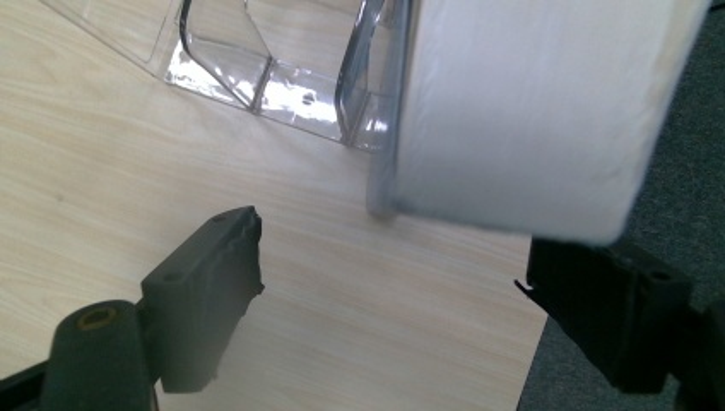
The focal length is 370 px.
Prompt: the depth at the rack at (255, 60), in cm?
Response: About 27.3 centimetres.

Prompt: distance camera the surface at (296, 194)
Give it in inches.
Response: Roughly 11.5 inches from the viewpoint.

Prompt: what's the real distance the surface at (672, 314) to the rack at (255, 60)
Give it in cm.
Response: The distance is about 27.7 centimetres.

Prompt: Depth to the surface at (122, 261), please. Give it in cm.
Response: Somewhere near 29.4 centimetres.

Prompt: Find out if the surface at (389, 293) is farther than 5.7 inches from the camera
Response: yep

